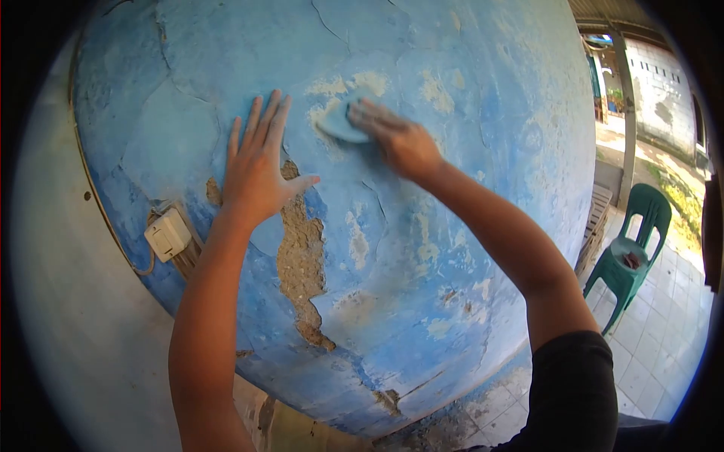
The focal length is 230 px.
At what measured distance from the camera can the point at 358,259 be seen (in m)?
0.428

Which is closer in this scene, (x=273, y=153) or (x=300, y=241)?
(x=273, y=153)

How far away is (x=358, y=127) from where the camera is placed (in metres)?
0.318

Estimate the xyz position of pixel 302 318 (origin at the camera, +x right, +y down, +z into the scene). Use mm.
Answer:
(-131, 175, 437)

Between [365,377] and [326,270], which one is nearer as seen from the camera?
[326,270]

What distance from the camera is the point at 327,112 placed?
307mm

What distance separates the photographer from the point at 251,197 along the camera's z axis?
0.823 ft

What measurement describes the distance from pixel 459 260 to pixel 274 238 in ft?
1.371

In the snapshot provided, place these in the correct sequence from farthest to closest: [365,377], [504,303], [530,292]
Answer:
[504,303] → [365,377] → [530,292]

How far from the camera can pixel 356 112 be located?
1.022ft

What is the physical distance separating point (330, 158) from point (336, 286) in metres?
0.237

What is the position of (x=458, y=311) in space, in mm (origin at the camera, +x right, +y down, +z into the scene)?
(272, 233, 624)

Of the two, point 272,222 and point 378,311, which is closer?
point 272,222

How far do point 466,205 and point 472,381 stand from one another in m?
1.263

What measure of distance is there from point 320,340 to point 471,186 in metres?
0.436

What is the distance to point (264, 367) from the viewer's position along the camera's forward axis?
46.6cm

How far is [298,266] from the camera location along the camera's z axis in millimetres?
391

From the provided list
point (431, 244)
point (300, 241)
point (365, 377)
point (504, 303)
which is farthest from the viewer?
point (504, 303)

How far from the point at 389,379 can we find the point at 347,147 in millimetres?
713

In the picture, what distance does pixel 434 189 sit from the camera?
0.321m

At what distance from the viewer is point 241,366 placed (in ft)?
1.429

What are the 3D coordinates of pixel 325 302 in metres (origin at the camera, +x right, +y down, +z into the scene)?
(-0.081, 0.136, 0.439)

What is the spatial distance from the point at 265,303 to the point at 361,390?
0.490 metres
